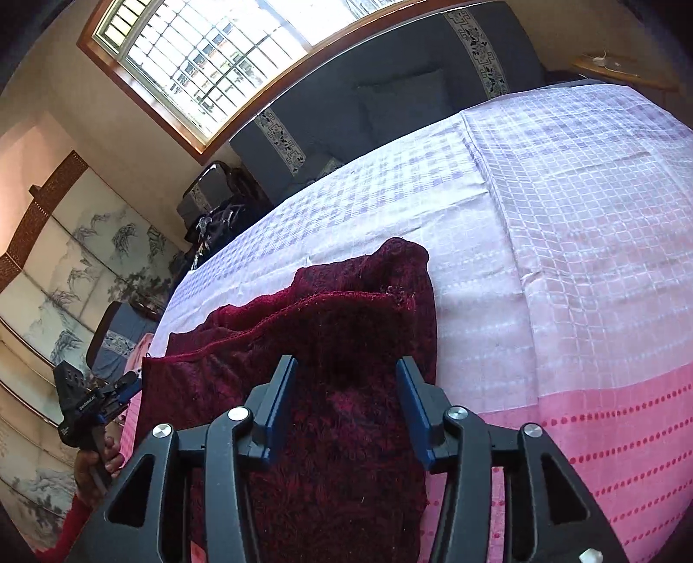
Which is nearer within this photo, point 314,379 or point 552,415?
point 552,415

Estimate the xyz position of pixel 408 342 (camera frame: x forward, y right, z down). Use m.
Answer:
(0.144, 0.035, 0.027)

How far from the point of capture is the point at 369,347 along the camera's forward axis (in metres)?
0.15

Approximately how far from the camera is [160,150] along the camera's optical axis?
1.31m

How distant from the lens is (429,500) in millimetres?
112

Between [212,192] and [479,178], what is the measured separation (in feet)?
5.32

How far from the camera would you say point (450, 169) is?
274mm

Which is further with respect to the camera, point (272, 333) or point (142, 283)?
point (142, 283)

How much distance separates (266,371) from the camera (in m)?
0.18

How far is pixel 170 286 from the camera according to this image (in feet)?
5.91

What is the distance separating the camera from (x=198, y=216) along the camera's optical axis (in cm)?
155.9

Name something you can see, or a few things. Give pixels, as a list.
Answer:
- painted folding screen [65,260]

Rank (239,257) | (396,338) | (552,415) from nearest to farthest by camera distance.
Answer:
(552,415)
(396,338)
(239,257)

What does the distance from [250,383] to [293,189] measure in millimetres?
1257

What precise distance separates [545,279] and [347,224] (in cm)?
25.0

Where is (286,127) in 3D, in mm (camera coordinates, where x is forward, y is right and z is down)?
(1088, -285, -807)

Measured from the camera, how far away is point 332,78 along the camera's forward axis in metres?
0.87

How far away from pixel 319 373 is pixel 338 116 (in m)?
1.18
